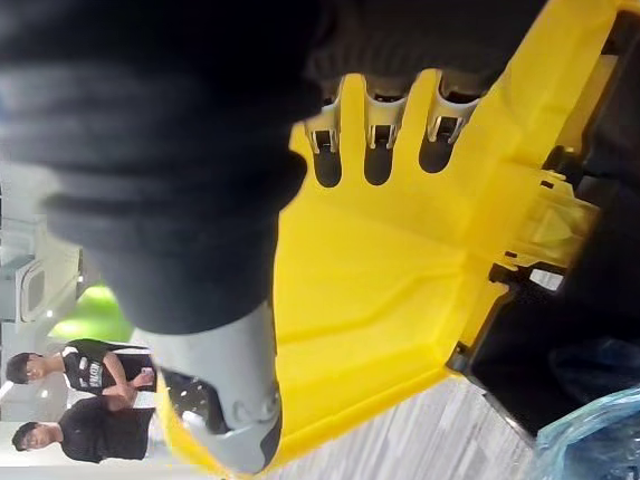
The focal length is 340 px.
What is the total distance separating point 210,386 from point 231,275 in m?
0.027

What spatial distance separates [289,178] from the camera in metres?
0.062

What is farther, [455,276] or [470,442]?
[470,442]

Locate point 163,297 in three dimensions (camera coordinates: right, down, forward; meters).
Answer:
(-0.028, 0.010, 0.060)

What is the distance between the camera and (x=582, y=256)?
0.293m

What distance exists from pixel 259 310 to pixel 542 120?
0.986 ft

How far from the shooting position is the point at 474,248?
0.990 ft

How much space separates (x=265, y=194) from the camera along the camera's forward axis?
0.059m

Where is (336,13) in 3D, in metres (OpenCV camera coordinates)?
(0.002, -0.032, 0.049)

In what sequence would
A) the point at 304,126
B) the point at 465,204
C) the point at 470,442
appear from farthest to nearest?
the point at 470,442 > the point at 465,204 > the point at 304,126

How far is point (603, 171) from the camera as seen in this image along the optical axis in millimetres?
281

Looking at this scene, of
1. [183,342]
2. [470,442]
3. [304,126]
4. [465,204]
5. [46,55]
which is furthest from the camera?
[470,442]

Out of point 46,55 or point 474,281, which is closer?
point 46,55

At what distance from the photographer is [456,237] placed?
0.917 feet

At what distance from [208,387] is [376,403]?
0.237 metres

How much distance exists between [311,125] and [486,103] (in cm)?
12.6

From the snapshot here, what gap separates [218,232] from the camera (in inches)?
2.26

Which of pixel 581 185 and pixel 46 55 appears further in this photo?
pixel 581 185

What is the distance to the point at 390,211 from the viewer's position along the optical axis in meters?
0.204

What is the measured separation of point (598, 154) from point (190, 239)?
1.121ft

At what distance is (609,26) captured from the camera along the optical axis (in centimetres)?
25.2

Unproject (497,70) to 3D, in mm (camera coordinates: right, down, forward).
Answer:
(47, -44, 90)

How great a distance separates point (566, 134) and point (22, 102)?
34.6 cm
